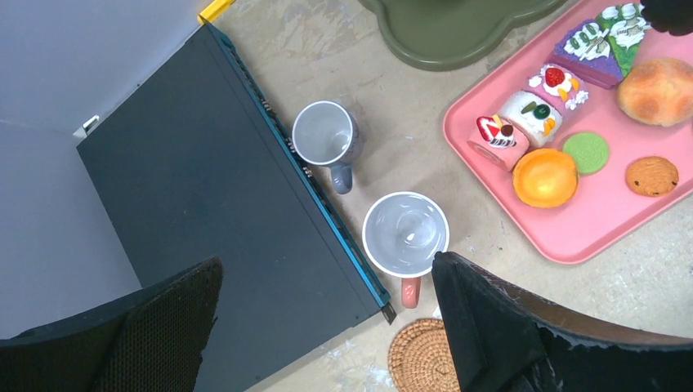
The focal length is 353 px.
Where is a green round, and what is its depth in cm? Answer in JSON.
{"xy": [586, 151], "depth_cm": 36.8}
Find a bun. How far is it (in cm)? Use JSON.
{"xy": [658, 89], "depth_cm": 32.8}
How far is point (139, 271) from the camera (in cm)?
49.2
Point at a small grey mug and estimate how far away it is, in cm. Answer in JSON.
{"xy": [326, 135], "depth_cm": 39.9}
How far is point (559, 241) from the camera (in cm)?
37.9
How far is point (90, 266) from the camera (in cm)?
50.6
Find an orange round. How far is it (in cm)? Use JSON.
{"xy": [546, 176], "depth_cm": 35.3}
